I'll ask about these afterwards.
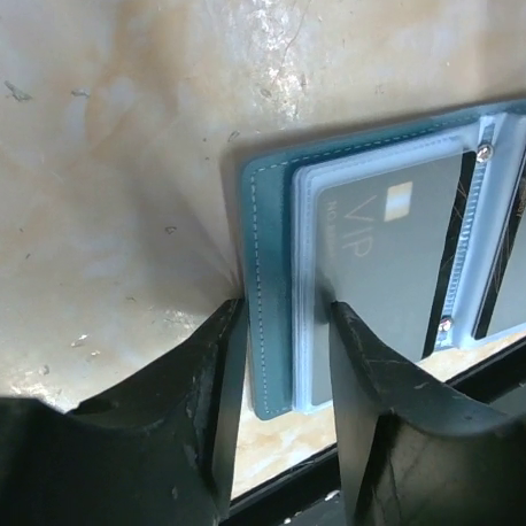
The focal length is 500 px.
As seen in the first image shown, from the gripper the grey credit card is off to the right.
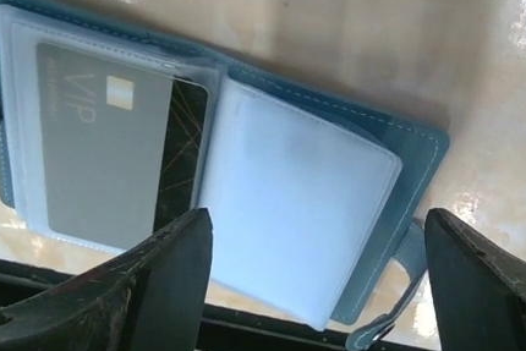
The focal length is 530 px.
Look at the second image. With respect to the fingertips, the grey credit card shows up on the left side of the frame.
